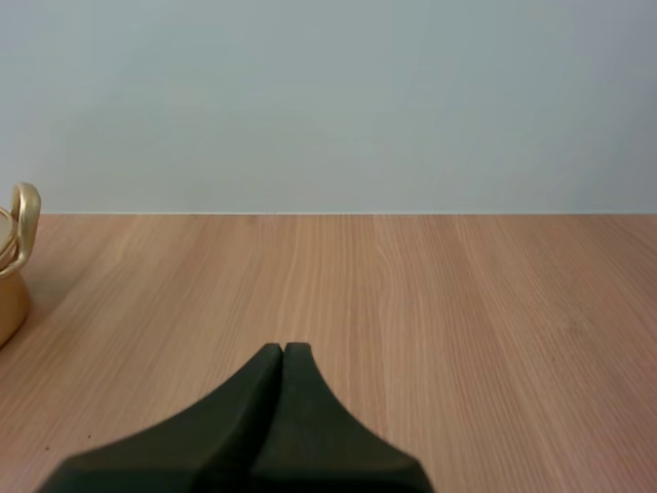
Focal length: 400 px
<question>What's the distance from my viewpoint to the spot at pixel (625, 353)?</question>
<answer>Maybe 27 cm.</answer>
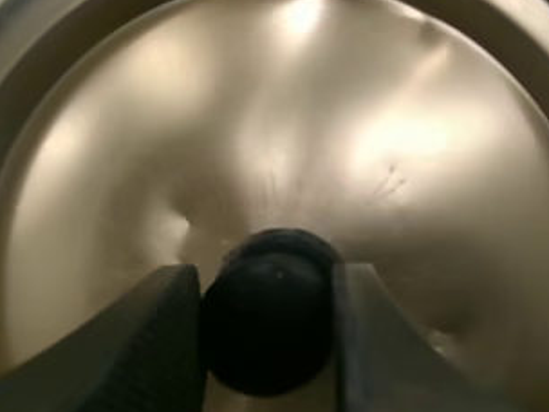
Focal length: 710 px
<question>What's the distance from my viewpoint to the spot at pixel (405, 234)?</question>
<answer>Maybe 15 cm.</answer>
